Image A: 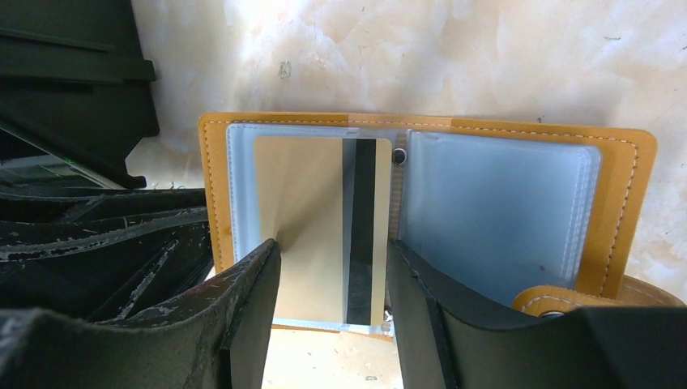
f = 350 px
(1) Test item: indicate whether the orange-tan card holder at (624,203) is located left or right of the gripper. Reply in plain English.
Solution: To center on the orange-tan card holder at (624,203), the arm must translate right.
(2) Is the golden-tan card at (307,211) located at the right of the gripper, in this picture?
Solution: no
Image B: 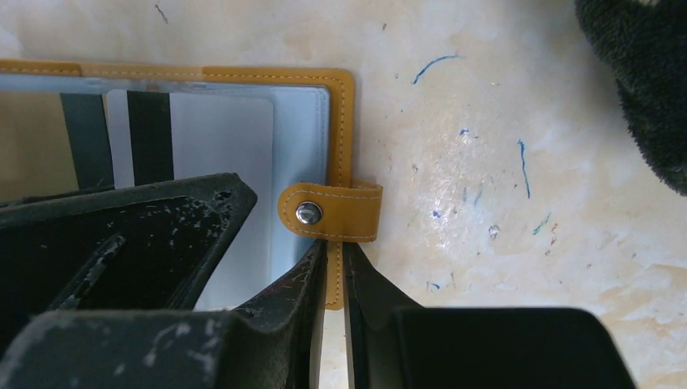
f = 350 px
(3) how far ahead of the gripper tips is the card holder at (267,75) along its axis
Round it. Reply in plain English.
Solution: The approach-axis offset between the TCP and the card holder at (267,75) is 0.04m.
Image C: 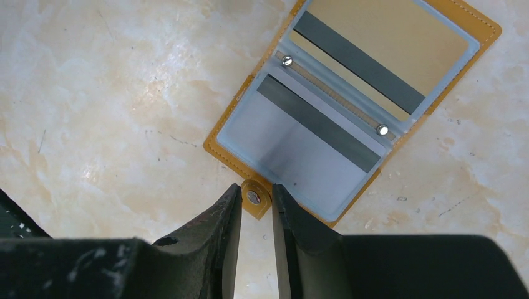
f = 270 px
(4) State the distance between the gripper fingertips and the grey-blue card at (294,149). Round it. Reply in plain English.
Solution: Distance from the fingertips to the grey-blue card at (294,149): 0.04m.
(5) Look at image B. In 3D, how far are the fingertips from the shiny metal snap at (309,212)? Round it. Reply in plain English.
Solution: The gap between the jaw tips and the shiny metal snap at (309,212) is about 0.03m.
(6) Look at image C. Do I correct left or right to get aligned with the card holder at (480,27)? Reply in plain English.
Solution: In the photo, the card holder at (480,27) is found to the right of the gripper.
